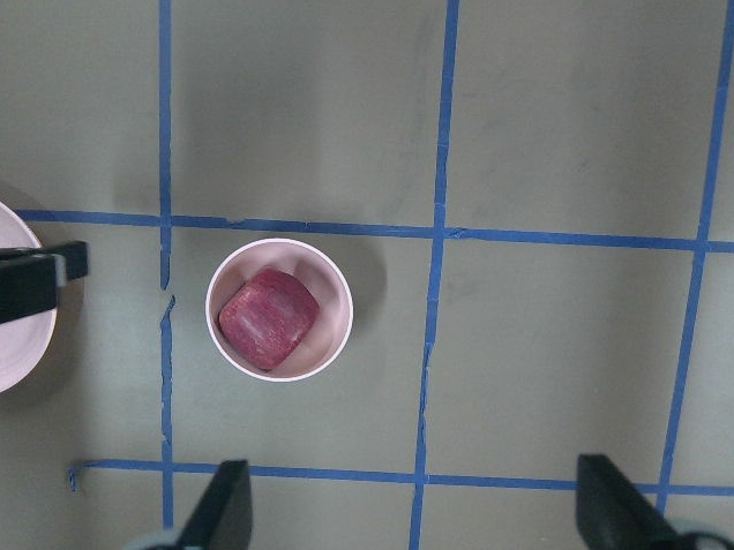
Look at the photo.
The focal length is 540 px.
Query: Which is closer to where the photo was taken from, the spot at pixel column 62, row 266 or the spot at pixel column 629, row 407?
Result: spot at pixel column 62, row 266
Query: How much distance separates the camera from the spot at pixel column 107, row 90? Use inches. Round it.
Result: 18
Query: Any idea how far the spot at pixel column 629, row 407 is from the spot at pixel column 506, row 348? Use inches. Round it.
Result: 5
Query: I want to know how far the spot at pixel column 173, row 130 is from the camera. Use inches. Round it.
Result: 18
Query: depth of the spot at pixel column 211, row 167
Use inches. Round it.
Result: 19
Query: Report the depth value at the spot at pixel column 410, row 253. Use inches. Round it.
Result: 19
